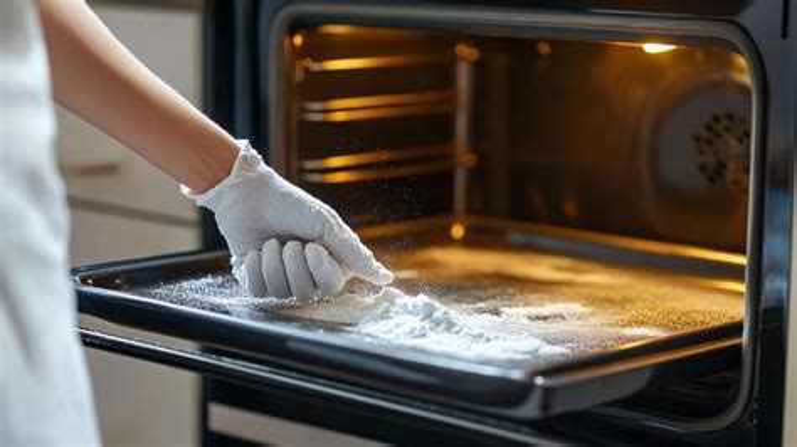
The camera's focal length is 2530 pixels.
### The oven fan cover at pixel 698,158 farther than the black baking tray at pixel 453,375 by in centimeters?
about 71 cm

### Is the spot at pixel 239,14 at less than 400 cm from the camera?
yes

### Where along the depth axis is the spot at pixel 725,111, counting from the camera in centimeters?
about 256 cm

